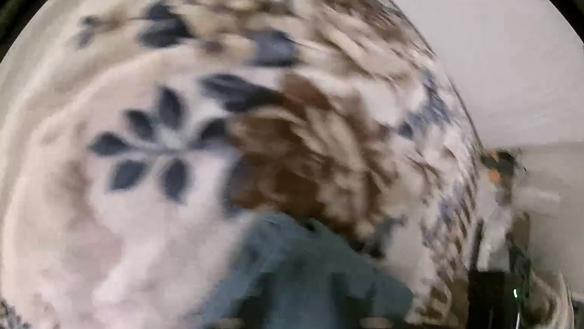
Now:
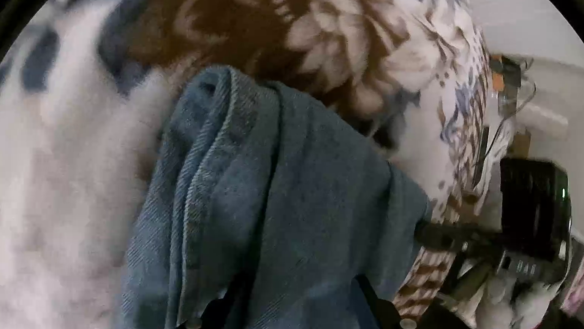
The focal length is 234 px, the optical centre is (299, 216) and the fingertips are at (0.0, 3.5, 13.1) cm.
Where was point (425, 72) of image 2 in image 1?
[410, 198]
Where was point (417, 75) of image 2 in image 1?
[402, 203]
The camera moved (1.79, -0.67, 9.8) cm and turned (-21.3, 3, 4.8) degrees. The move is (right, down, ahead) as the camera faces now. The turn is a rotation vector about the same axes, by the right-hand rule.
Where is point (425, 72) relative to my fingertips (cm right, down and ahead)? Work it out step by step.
Same point in image 1: (410, 198)
Lens distortion: too large to triangulate
Estimated depth: about 15.9 cm
Right of the camera: about 11.4 cm
Down from the camera: about -13.1 cm
Offset = (right, down, depth) - fingertips = (11.4, -13.1, 15.9) - (0.0, 3.5, 13.1) = (11.4, -16.6, 2.8) cm
If I closed now, would that point be between the fingertips? no
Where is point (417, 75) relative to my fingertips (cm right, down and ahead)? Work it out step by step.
Same point in image 1: (402, 203)
Lens distortion: too large to triangulate
Estimated depth: about 15.5 cm
Right of the camera: about 10.1 cm
Down from the camera: about -12.2 cm
Offset = (right, down, depth) - fingertips = (10.1, -12.2, 15.5) - (0.0, 3.5, 13.1) = (10.1, -15.7, 2.4) cm
If I closed now, would that point be between the fingertips? no
